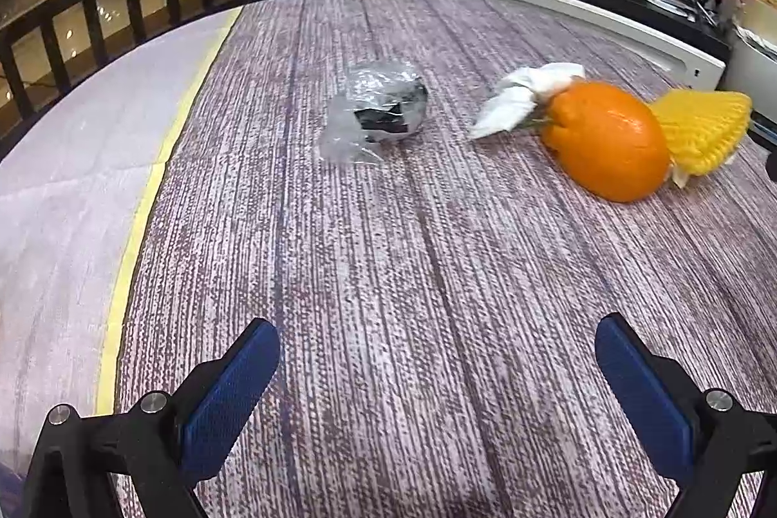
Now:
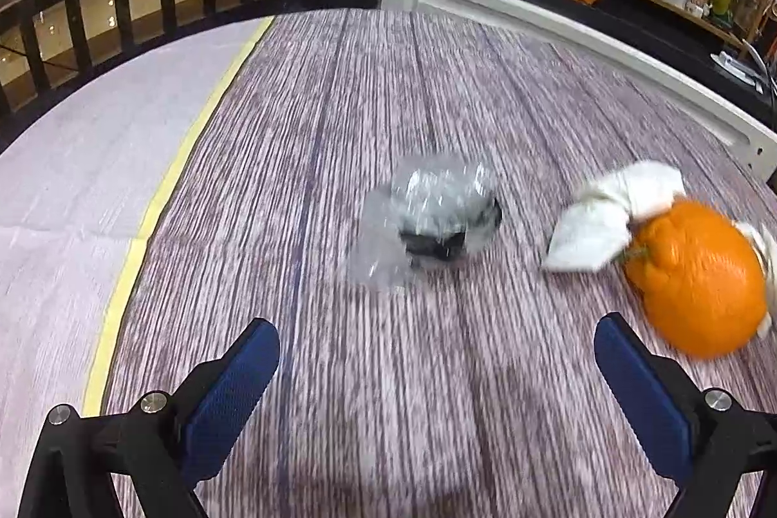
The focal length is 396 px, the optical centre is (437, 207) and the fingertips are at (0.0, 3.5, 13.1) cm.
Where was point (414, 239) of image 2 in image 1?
[365, 114]
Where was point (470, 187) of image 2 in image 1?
[401, 76]
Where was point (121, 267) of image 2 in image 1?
[145, 185]
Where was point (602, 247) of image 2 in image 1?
[511, 115]
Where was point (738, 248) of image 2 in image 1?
[632, 106]
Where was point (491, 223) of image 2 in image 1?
[421, 103]
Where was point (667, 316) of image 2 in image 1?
[579, 165]
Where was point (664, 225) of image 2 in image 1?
[564, 97]
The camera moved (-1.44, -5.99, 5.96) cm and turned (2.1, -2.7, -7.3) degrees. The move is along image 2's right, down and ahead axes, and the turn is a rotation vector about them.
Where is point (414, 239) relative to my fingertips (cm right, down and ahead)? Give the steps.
Match in image 1: (365, 114)
Lens distortion: small
Without the rotation = (365, 114) rotated by (-2.1, 2.7, 7.3) degrees = (396, 123)
Disparity in y = 123 - 239 = -116 px
Pixels from centre = 123 - 207 = -84 px
Depth = (focal length * move down - pixels from centre * move ahead) / disparity = (396 * (-5.99) - (-84) * 5.96) / (-116) = (-2372.04 - (-500.64)) / (-116) = -1871.4 / (-116) = 16.1 cm
Right of the camera = (x - centre x) * depth / focal length = (414 - 437) * 16.1 / 396 = -0.9 cm
Down from the camera = (y - centre y) * depth / focal length = (239 - 207) * 16.1 / 396 = 1.3 cm
From the fingertips = (right, down, depth) - fingertips = (-0.9, 1.3, 16.1) - (0.0, 3.5, 13.1) = (-0.9, -2.2, 3.0) cm
Between the fingers? no
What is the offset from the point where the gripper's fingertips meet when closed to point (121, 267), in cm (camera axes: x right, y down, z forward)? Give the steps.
Match in image 1: (145, 185)
Lens distortion: too large to triangulate
Depth by eye: about 15.1 cm
Right of the camera: about -15.9 cm
Down from the camera: about 3.0 cm
From the fingertips = (right, down, depth) - fingertips = (-15.9, 3.0, 15.1) - (0.0, 3.5, 13.1) = (-15.9, -0.5, 2.0) cm
Between the fingers? no
